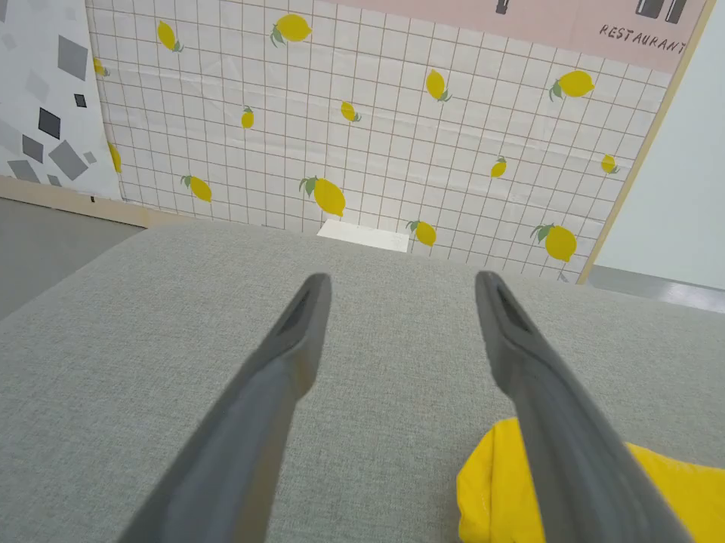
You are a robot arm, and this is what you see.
1. Tell me: the garment at (699, 505) or the point at (516, 322), which is nearer the camera?
point at (516, 322)
2. What distance is the point at (250, 471) from the camera at? Give it in centimetres. Leave out the unit.
6.4
3. Find the distance between the point at (260, 415) and the camera. Give it in centimetres. Leave out the unit.
7.2
4. Report the depth value at the point at (4, 75). Give it in centimetres. Leave out the unit.
90.8
5. Who's farther from the camera here, the point at (613, 478) or the point at (347, 441)?
point at (347, 441)
6. Work out how far the point at (75, 376) is from the camera's viewpoint. Give it in centimetres. Leave out the unit.
24.5
7. Quick check: how far is the point at (4, 75) from the garment at (699, 505)? Give it in centimetres. Leave out the unit.
143.4
8. Kindly provide the distance between the point at (347, 441) and the point at (260, 415). Give it in centimetres. Leave out the unit.
16.6
